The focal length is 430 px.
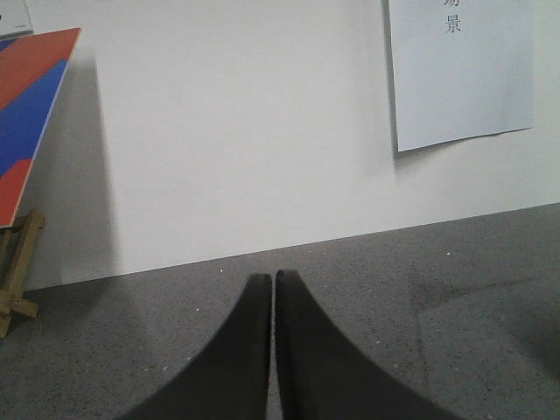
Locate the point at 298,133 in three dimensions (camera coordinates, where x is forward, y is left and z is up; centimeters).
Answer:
(61.6, -4.0, 8.3)

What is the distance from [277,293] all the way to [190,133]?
0.53 meters

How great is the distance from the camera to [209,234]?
2.104 ft

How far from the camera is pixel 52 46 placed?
49.6 cm

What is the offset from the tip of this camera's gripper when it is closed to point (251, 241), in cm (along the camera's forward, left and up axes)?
(52.4, 2.9, -4.6)

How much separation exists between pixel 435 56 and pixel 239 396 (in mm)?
603

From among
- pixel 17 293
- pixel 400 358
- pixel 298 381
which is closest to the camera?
pixel 298 381

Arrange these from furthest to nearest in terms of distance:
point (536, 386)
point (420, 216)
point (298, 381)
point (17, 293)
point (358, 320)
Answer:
point (420, 216) → point (17, 293) → point (358, 320) → point (536, 386) → point (298, 381)

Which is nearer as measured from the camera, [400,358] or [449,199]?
[400,358]

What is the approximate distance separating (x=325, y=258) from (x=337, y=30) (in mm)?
309

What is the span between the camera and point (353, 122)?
611 mm

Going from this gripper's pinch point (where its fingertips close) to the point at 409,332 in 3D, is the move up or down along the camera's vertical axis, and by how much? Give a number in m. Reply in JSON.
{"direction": "down", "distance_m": 0.092}

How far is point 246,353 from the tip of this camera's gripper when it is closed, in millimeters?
44

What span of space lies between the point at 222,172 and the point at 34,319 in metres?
0.30

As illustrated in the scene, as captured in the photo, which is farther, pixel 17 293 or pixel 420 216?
pixel 420 216

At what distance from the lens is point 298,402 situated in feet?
0.21

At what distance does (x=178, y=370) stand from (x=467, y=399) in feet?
0.76

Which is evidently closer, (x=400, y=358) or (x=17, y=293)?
(x=400, y=358)

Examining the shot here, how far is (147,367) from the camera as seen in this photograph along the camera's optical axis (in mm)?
392

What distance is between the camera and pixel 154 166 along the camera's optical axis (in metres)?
0.62

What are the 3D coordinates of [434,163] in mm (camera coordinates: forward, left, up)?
(622, -235, 40)

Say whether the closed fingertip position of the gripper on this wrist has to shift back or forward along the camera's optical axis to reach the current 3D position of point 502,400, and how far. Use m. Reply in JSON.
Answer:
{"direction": "forward", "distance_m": 0.162}

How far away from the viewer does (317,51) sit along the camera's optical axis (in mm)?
591

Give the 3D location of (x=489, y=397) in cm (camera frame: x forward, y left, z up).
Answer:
(28.7, -14.4, -13.6)

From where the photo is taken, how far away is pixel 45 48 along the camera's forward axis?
1.623 feet

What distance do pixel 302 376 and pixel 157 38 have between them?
0.58 m

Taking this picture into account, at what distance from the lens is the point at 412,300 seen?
0.43 m
